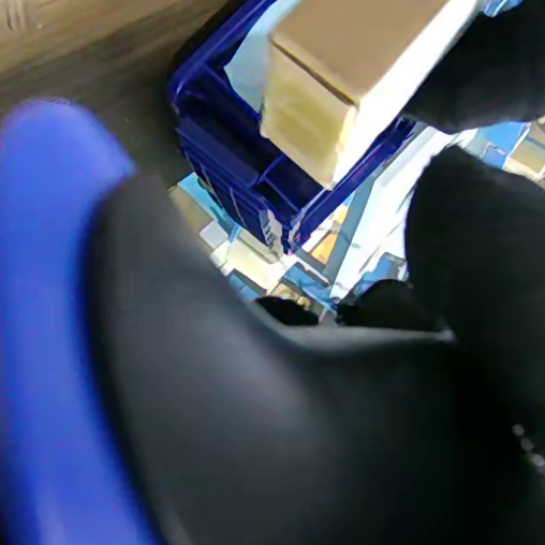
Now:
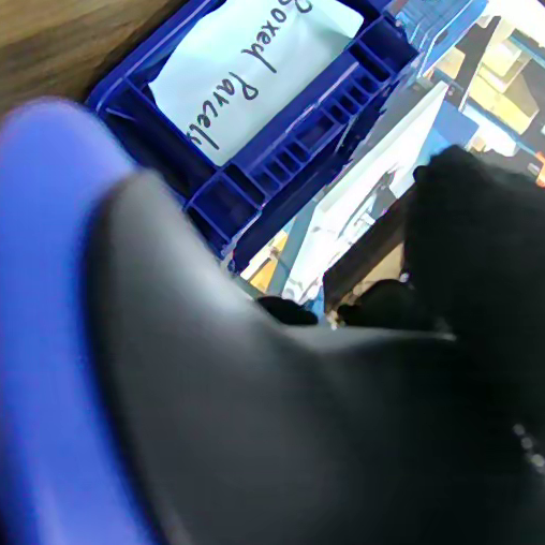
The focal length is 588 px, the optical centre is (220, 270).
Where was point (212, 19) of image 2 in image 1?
[282, 4]
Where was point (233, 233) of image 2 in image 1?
[302, 205]
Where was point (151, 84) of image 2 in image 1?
[226, 66]
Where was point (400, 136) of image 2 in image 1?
hidden
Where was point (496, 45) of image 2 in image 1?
out of view
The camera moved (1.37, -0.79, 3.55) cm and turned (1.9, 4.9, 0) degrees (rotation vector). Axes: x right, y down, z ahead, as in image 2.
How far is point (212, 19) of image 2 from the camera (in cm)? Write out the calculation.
Match in image 1: (282, 4)
Lens distortion: small
With the camera's turn undone = (282, 4) rotated by (-1.9, -4.9, 0) degrees = (231, 28)
Parallax in x = 231 - 212 = 19 px
Pixels from centre = 231 - 220 = 11 px
Depth = (focal length * move right - pixels from centre * move ahead) / parallax = (588 * 1.37 - 11 * 3.55) / 19 = (805.56 - 39.05) / 19 = 766.51 / 19 = 40.3 cm
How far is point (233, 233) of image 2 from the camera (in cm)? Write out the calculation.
Match in image 1: (302, 205)
Lens distortion: small
With the camera's turn undone = (302, 205) rotated by (-1.9, -4.9, 0) degrees = (251, 225)
Parallax in x = 251 - 233 = 18 px
Pixels from centre = 251 - 220 = 31 px
Depth = (focal length * move right - pixels from centre * move ahead) / parallax = (588 * 1.37 - 31 * 3.55) / 18 = (805.56 - 110.05) / 18 = 695.51 / 18 = 38.6 cm
